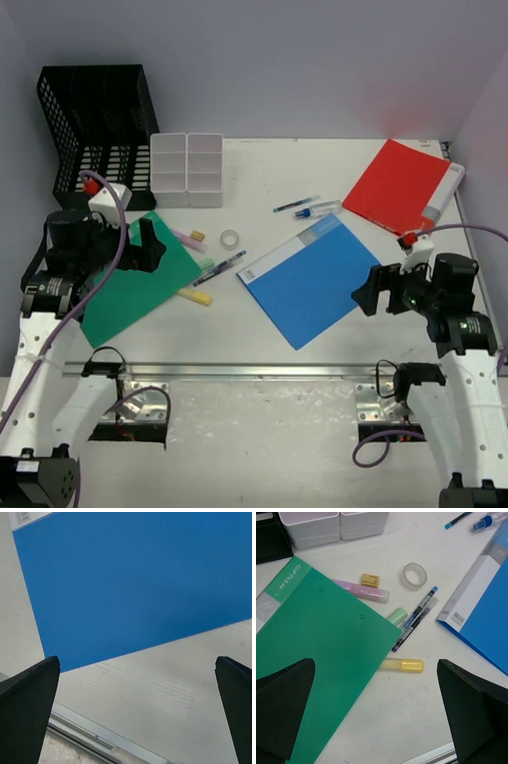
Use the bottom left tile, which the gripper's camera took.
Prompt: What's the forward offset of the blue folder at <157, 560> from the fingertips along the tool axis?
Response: Approx. 0.170 m.

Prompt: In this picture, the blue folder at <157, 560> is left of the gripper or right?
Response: It's right for the blue folder at <157, 560>.

